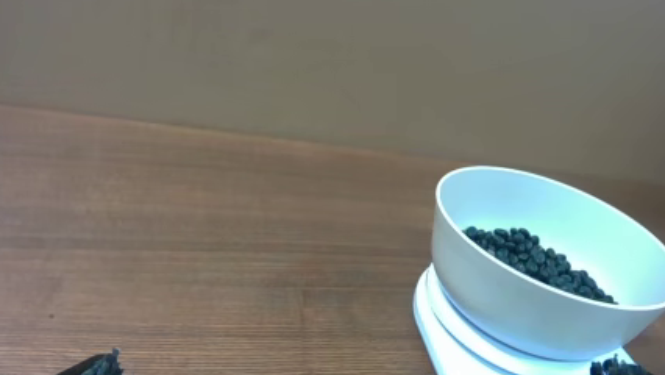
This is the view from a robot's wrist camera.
What's the depth to pixel (217, 88)? Answer in mm.

about 592 mm

Check which of pixel (401, 314) and pixel (103, 74) is farther from the camera.

pixel (103, 74)

From the viewpoint of this shot, is pixel (269, 233) under 200 mm away?

no

I need to know: is pixel (455, 83) over 260 mm from the camera?

yes

Tell me which of pixel (592, 2) and pixel (263, 192) is more distant from the lens.

pixel (592, 2)

Distance between pixel (592, 2) and pixel (269, 233) please
Answer in mm.

about 473 mm

How far does pixel (103, 74) sit from pixel (217, 88)? Answer in mm.

about 118 mm

